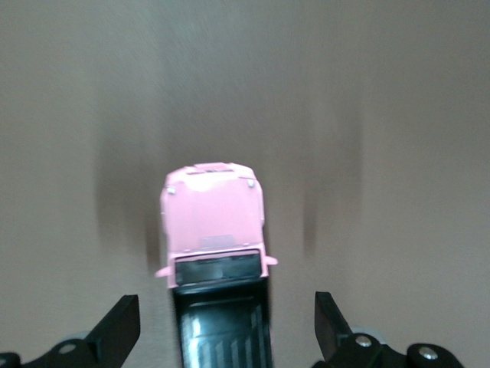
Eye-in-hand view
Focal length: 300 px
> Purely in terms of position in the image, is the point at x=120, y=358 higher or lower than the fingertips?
lower
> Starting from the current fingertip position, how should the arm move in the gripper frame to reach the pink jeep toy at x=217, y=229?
0.3 centimeters left / 4.5 centimeters up / 2.5 centimeters back
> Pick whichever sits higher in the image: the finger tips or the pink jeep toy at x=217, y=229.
the pink jeep toy at x=217, y=229
